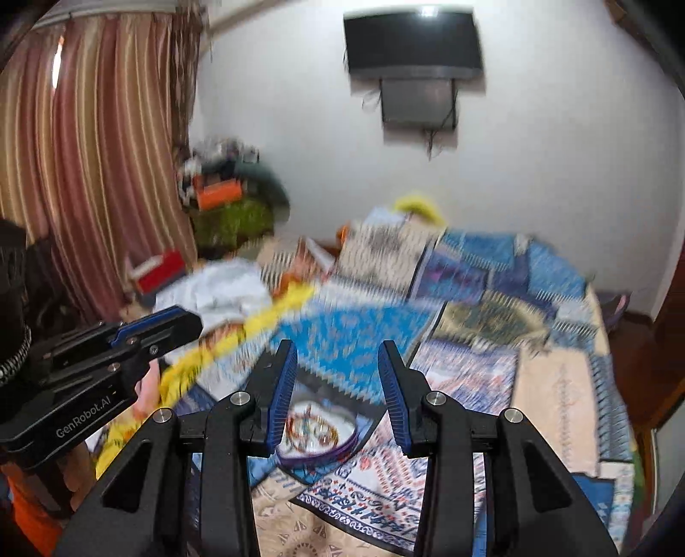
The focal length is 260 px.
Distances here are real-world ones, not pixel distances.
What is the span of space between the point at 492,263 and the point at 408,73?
3.575 ft

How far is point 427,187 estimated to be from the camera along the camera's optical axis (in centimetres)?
138.8

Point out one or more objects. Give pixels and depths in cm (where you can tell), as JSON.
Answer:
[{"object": "striped curtain", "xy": [86, 172]}, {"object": "patchwork bedspread", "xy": [471, 343], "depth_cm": 39.4}]

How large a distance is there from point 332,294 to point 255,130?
1.585 m

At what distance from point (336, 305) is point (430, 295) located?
0.243 m

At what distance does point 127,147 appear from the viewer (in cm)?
120.3

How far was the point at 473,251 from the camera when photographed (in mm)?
750

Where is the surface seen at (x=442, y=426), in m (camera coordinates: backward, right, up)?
(-0.063, 0.031, -0.041)

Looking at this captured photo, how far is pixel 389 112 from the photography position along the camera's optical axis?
3.893 ft

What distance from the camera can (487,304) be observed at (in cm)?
49.8

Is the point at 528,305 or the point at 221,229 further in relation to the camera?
the point at 221,229

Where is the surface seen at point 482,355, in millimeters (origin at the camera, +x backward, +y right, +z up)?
(-362, 236, -114)

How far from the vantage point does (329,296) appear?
686 millimetres

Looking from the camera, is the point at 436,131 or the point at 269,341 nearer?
the point at 269,341

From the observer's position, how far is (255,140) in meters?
1.677

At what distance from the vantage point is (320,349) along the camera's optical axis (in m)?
0.413

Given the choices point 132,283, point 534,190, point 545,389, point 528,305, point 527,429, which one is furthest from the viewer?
point 534,190

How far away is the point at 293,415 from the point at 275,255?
947 millimetres
